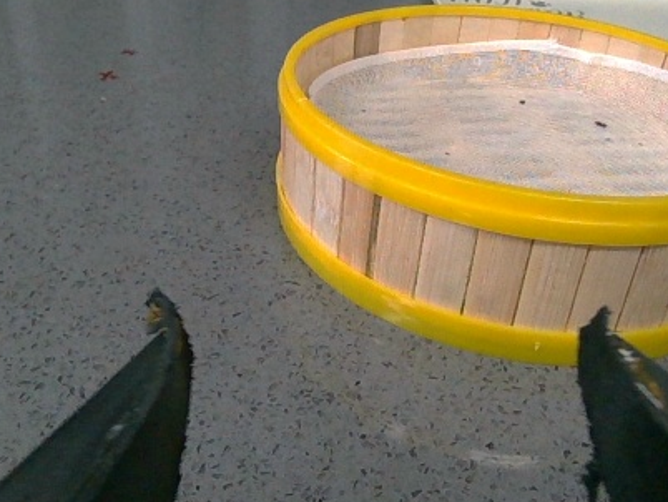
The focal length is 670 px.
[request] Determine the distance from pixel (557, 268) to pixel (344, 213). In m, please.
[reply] 0.076 m
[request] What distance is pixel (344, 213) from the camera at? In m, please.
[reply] 0.242 m
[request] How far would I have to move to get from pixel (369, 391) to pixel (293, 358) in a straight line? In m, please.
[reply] 0.029 m
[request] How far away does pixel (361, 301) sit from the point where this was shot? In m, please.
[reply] 0.255 m
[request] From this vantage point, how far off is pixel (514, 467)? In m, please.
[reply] 0.204 m
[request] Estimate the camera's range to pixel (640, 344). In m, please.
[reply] 0.236 m
